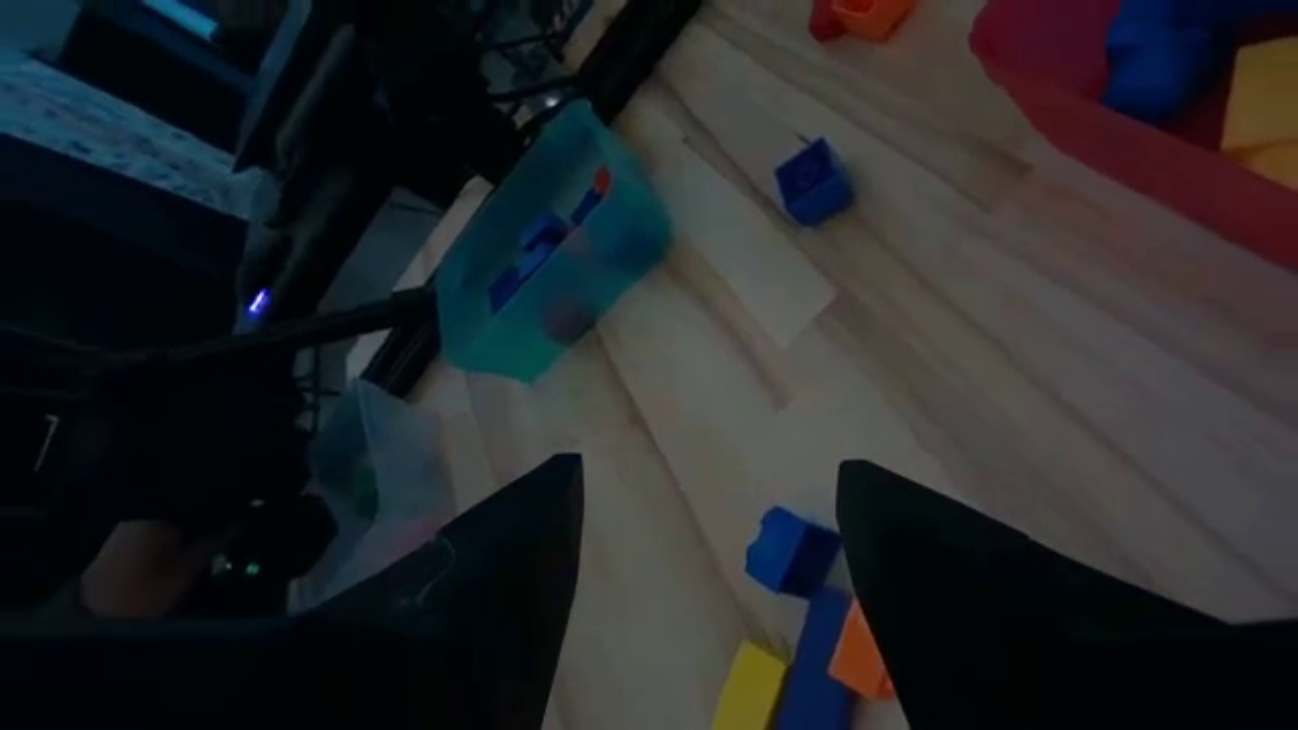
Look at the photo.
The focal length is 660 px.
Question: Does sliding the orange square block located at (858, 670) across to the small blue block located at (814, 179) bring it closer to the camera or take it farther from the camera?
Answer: farther

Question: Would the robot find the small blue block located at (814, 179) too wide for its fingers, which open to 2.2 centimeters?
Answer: yes

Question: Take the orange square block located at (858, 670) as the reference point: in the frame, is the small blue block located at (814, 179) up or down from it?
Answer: up

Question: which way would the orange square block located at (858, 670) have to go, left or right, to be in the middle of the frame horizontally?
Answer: left

